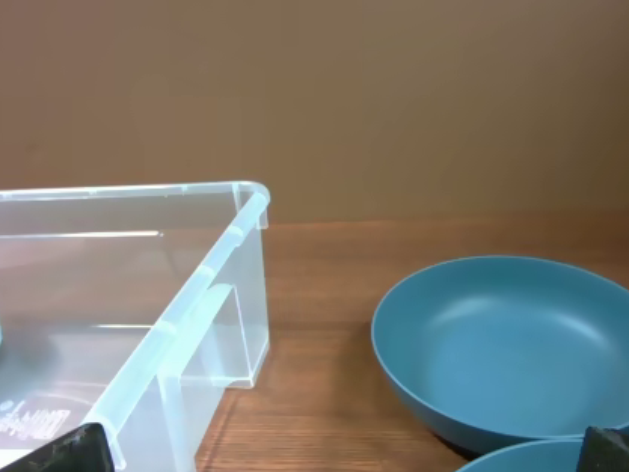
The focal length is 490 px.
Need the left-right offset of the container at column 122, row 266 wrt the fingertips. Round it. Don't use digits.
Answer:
Twenty centimetres to the left.
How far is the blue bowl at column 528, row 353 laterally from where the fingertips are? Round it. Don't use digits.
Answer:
Thirteen centimetres to the right.
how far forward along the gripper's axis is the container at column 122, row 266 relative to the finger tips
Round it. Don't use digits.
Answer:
Thirty-one centimetres.
